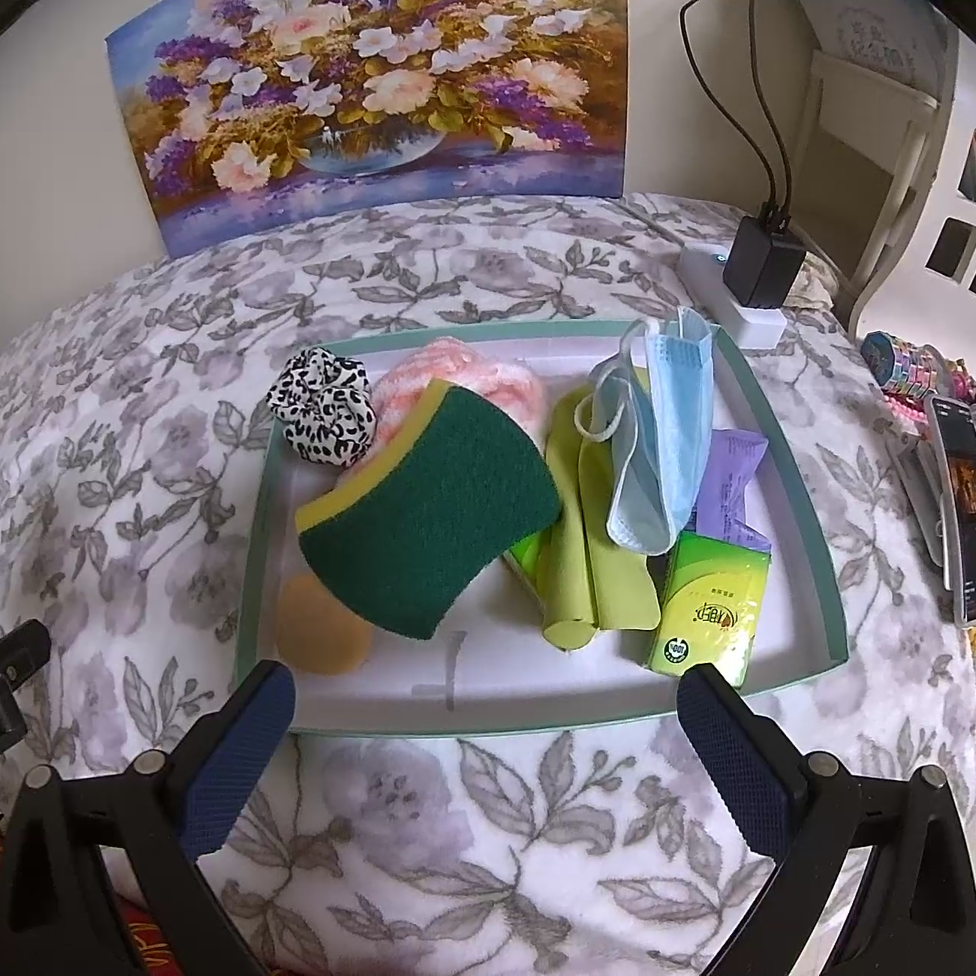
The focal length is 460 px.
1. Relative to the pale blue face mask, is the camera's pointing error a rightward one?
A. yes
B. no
B
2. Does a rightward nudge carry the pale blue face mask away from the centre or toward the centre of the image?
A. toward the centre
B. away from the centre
B
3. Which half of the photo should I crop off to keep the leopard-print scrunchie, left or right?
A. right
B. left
A
